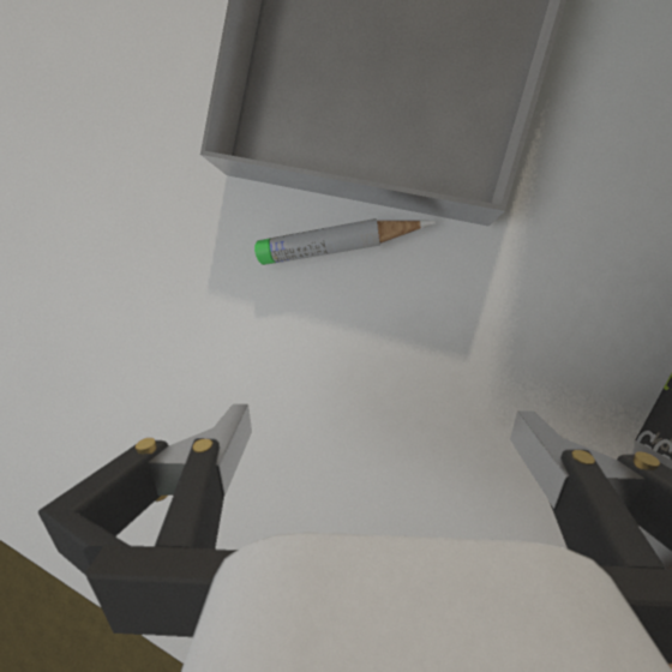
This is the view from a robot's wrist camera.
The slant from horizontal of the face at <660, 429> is 90 deg.
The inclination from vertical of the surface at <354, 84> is 90 deg.
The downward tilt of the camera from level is 78 deg.
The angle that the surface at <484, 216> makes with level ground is 90 deg.
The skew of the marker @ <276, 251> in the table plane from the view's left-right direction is 7 deg.
